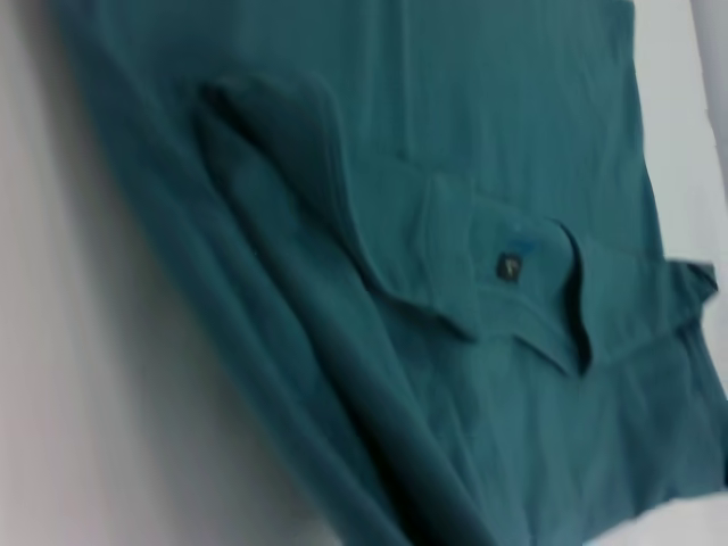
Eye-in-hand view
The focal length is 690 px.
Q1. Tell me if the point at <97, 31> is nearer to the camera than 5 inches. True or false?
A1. False.

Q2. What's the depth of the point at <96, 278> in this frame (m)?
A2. Roughly 0.195 metres.

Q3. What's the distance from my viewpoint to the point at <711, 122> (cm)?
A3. Close to 85.4 centimetres.

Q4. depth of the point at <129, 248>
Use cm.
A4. Around 20.5 centimetres.

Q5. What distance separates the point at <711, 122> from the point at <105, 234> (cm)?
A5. About 84.5 centimetres, straight-line.

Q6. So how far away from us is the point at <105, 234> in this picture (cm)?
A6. The point at <105, 234> sits about 20.0 centimetres away.

